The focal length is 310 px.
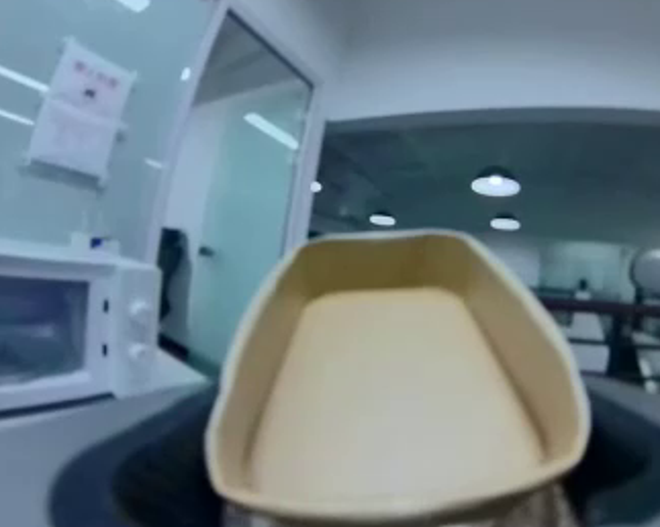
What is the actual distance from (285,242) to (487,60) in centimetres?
179.1

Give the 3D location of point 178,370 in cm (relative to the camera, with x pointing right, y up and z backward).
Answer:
(-38.0, -26.7, -74.7)

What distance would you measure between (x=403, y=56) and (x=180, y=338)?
112.63 inches

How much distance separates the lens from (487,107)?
5.030ft

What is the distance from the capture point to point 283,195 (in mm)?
2073

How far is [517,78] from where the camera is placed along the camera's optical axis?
56.39 inches

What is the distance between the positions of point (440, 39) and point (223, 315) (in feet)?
8.357

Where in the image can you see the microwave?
[5,319]

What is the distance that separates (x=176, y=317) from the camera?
103.29 inches

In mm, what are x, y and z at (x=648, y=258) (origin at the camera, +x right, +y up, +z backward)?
(173, -2, -114)

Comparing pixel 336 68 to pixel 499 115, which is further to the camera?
pixel 336 68

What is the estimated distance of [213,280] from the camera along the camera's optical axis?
2366mm

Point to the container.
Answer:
[401,372]

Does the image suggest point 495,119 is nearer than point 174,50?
No

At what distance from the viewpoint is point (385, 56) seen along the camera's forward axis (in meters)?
1.970

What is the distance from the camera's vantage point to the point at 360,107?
6.692 feet

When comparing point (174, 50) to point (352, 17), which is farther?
point (352, 17)

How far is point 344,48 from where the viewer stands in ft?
7.191

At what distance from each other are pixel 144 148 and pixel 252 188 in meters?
0.992
